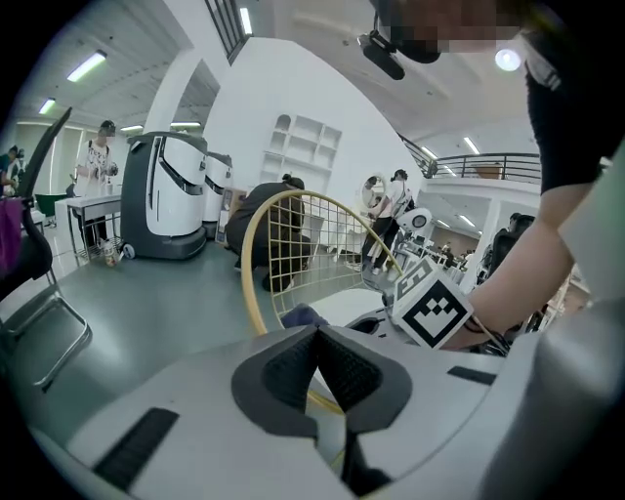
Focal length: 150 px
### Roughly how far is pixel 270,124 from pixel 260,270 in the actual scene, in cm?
200.4

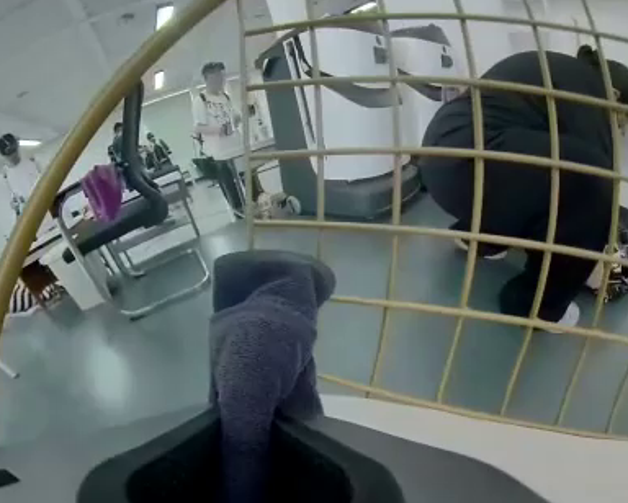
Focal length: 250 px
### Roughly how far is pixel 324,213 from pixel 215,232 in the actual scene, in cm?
84.6

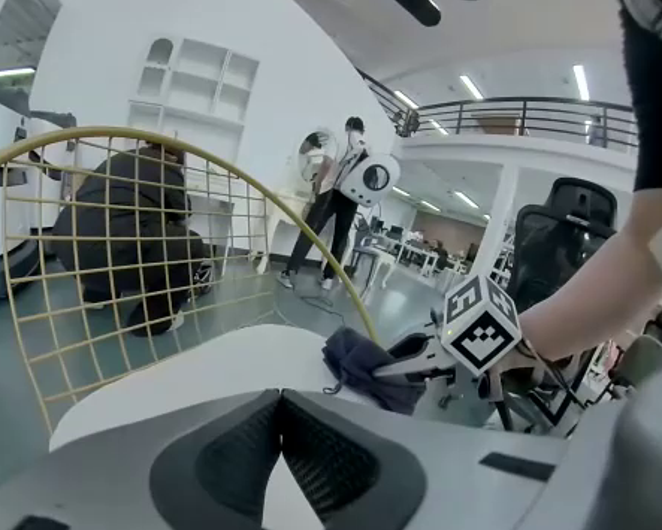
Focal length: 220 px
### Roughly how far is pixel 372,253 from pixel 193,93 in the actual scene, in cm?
242.7

